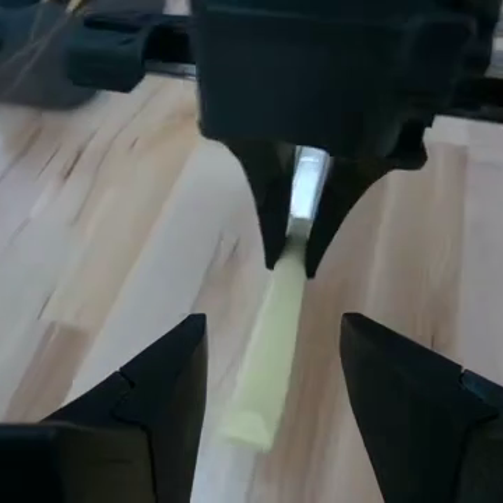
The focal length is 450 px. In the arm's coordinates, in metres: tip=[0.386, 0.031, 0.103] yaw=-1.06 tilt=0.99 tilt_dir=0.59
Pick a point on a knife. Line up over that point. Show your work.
Knife: pixel (271, 343)
Where the gripper would land: (286, 447)
Gap right in the image ≈ -0.003 m
Gap up in the image ≈ 0.022 m
Image right, in the arm's axes = (cos(yaw), sin(yaw)) = (cos(-1.06), sin(-1.06)) = (0.489, -0.872)
Image up, in the arm's axes = (-sin(yaw), cos(yaw)) = (0.872, 0.489)
Move = gap right × image right + gap up × image up = -0.003 × (0.489, -0.872) + 0.022 × (0.872, 0.489) = (0.018, 0.013) m
Goal = tip + move = (0.386, 0.031) + (0.018, 0.013) = (0.404, 0.044) m
Length of the move = √(0.018² + 0.013²) = 0.022 m
Lined up before moving (within 0.02 m)? 0.022 ≥ 0.02, so no
